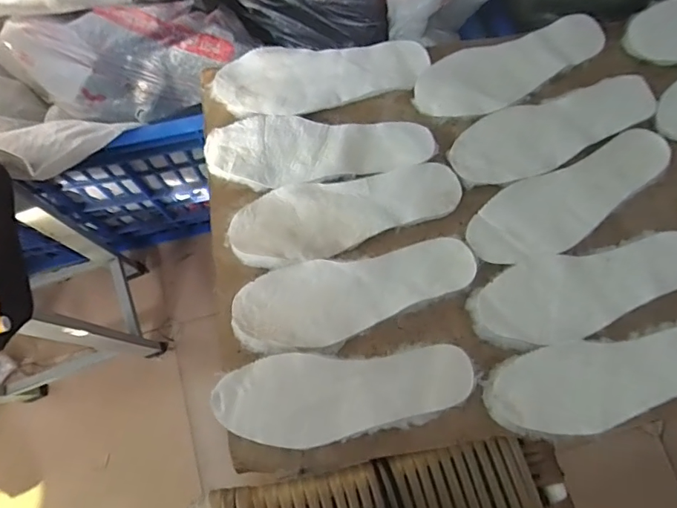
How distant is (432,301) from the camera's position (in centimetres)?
50.7

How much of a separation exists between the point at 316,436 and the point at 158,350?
2.316ft

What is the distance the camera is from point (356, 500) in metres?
0.487

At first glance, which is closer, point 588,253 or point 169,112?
point 588,253

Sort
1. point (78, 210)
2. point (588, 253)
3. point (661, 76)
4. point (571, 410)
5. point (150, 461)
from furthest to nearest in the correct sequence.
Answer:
point (150, 461) > point (78, 210) > point (661, 76) > point (588, 253) > point (571, 410)

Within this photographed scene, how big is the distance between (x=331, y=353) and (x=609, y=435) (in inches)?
38.83

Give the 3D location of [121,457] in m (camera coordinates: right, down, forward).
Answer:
(-0.473, 0.442, 1.025)

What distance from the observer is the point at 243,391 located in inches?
18.93

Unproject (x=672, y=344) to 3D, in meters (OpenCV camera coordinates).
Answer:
(0.342, 0.093, 0.497)

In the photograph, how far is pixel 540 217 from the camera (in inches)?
21.04

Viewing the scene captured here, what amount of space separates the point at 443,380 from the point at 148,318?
83.1 cm

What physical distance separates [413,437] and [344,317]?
140mm

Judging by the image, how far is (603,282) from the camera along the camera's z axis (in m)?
0.510

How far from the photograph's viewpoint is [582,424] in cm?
47.7

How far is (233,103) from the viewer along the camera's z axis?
1.870ft

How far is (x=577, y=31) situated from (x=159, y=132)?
560mm

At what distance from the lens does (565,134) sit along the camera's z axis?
22.29 inches

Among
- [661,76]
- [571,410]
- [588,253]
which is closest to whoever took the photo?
[571,410]

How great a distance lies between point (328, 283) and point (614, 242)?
0.322 meters

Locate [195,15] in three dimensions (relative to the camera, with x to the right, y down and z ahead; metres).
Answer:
(-0.193, -0.320, 0.636)

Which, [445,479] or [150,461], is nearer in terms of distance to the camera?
[445,479]

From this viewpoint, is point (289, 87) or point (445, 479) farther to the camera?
point (289, 87)

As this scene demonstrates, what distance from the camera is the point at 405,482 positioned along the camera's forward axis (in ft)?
1.632
